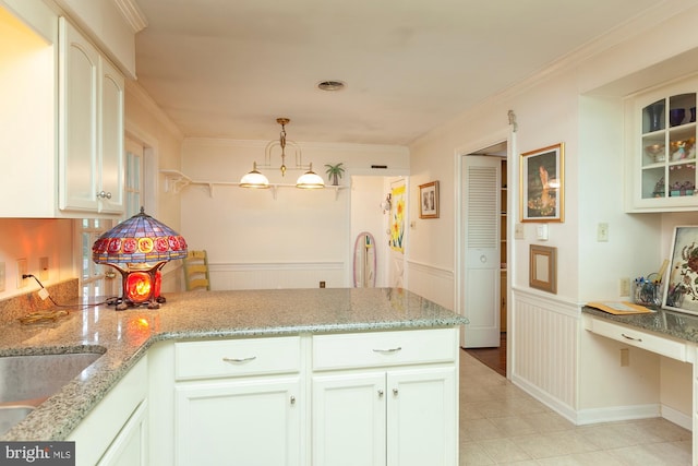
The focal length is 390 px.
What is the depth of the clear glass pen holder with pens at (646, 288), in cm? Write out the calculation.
Edge pixels: (652, 273), (652, 307)
Actual size: about 22.0 cm
Size in the image = 307 - 273 = 34 px
Depth = focal length * actual size / size in the image = 390 * 22.0 / 34 = 252.4 cm
